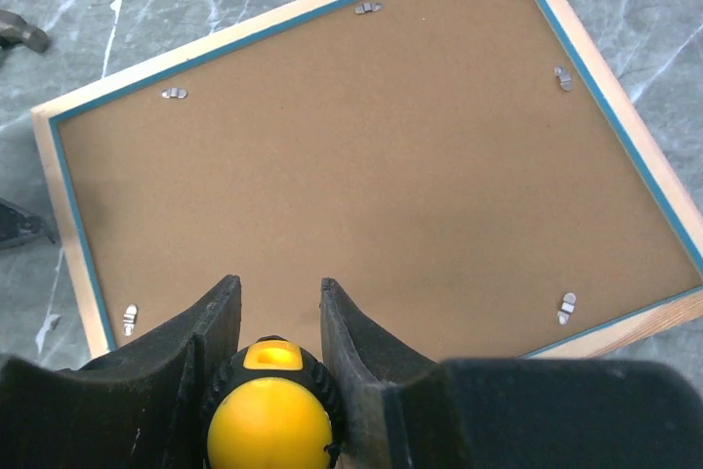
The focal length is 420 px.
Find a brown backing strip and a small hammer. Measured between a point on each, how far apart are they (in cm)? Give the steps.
Brown backing strip: pixel (376, 155), depth ~ 32.5 cm
Small hammer: pixel (11, 31), depth ~ 37.5 cm
Gap across the image ~ 33.9 cm
Depth gap = 37.5 - 32.5 = 5.0 cm
Distance = sqrt(gap across the image**2 + depth gap**2) = sqrt(33.9**2 + 5.0**2) = 34.3 cm
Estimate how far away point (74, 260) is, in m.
0.34
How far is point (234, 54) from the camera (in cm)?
35.4
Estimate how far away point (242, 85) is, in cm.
34.8
